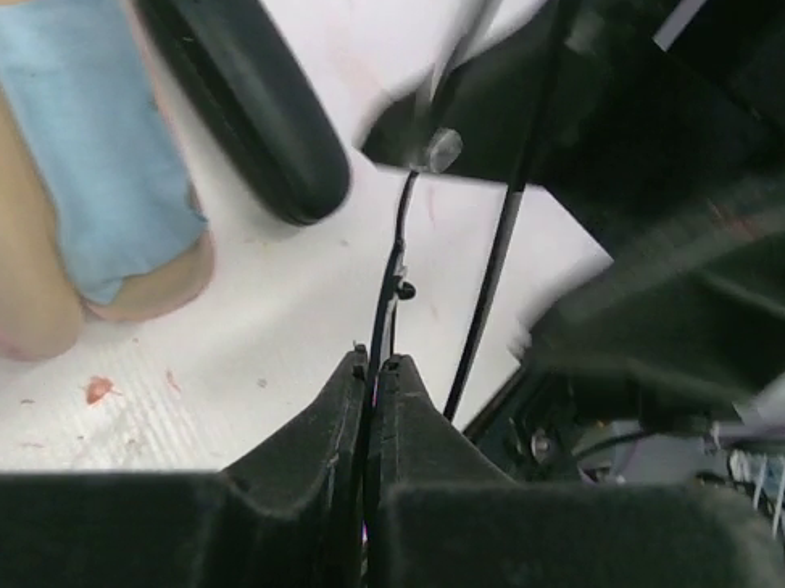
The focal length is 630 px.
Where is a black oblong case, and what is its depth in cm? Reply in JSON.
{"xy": [211, 28], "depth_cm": 30.4}
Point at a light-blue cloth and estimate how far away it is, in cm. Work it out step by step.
Pixel: (60, 49)
Edges: (32, 152), (156, 104)
Apparent size = √((156 - 32)² + (152 - 104)²) = 133 px
True size ≈ 5.2 cm
Distance = focal length · true size / apparent size = 630 · 5.2 / 133 = 24.6 cm
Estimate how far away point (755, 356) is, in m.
0.14
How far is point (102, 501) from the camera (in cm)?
3.3
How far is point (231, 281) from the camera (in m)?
0.33
